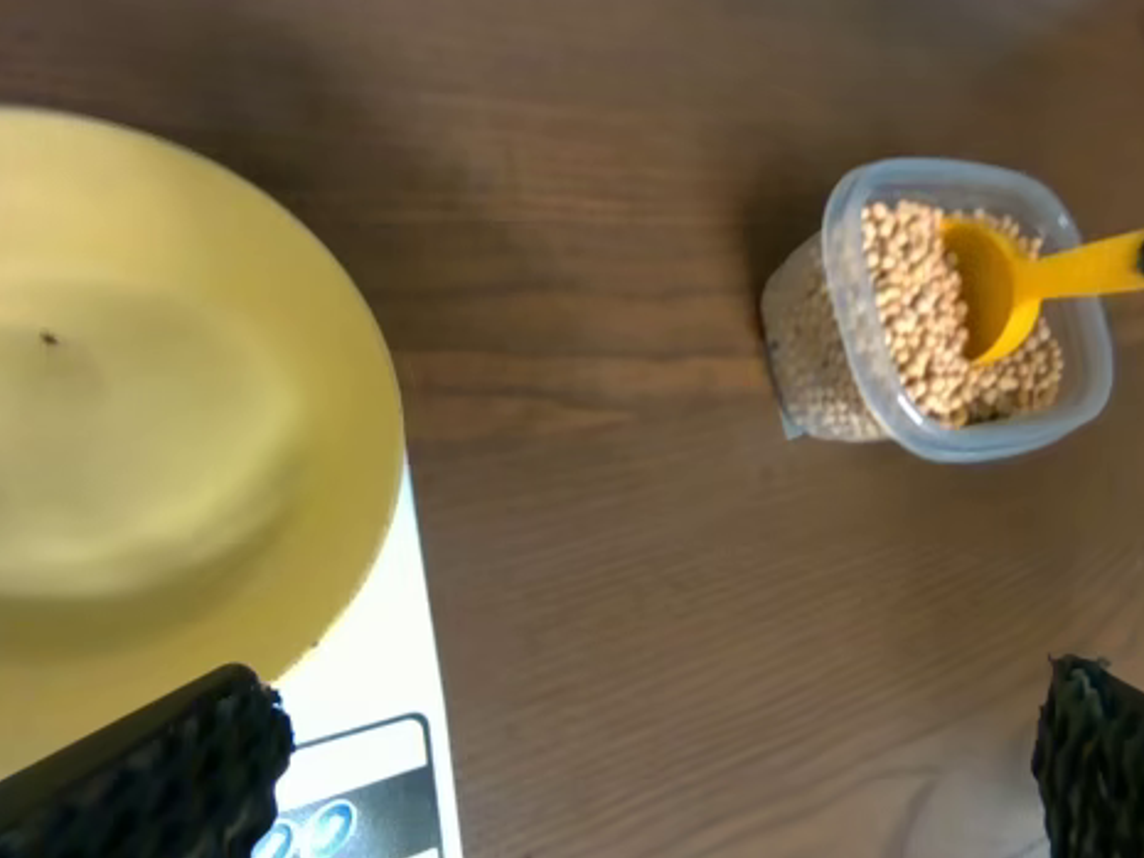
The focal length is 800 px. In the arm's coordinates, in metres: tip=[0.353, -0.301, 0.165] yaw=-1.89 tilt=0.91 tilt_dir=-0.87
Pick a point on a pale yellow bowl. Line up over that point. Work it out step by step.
Pale yellow bowl: pixel (141, 406)
Where the gripper would land: (357, 687)
Error right in the picture ≈ -0.061 m
Error up in the picture ≈ 0.062 m
Picture right, in the arm's axes = (cos(yaw), sin(yaw)) = (cos(-1.89), sin(-1.89)) = (-0.314, -0.949)
Picture up, in the arm's axes = (-sin(yaw), cos(yaw)) = (0.949, -0.314)
Move = error right * picture right + error up * picture up = -0.061 * (-0.314, -0.949) + 0.062 * (0.949, -0.314) = (0.078, 0.038) m
Goal = tip + move = (0.353, -0.301) + (0.078, 0.038) = (0.431, -0.263) m
Distance to move = sqrt(0.078^2 + 0.038^2) = 0.087 m
Lined up to begin with (within 0.02 m)? 0.087 >= 0.02, so no
